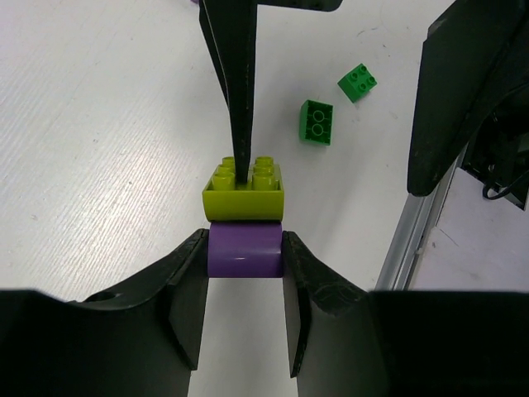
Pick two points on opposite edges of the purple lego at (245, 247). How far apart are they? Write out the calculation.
True span ≈ 2.3 cm
Opposite edges: (245, 223), (245, 277)
Apparent span = 277 − 223 = 54 px
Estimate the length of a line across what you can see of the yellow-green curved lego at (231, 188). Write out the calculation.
True span ≈ 3.2 cm
Opposite edges: (204, 189), (282, 188)
Apparent span = √((282 − 204)² + (189 − 188)²) = 78 px
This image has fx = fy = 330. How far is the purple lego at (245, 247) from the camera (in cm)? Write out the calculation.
Depth = focal length × true span / apparent span = 330 × 2.3 / 54 = 14.1 cm
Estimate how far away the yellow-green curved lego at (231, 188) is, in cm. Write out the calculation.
Depth = focal length × true span / apparent span = 330 × 3.2 / 78 = 13.5 cm
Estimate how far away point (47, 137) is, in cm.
30.9
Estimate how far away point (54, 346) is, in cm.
4.1
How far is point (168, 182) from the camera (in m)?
0.332
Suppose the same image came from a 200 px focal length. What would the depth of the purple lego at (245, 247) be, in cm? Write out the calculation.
Depth = focal length × true span / apparent span = 200 × 2.3 / 54 = 8.5 cm
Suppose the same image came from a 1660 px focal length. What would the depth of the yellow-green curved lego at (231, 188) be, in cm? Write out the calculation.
Depth = focal length × true span / apparent span = 1660 × 3.2 / 78 = 68.1 cm
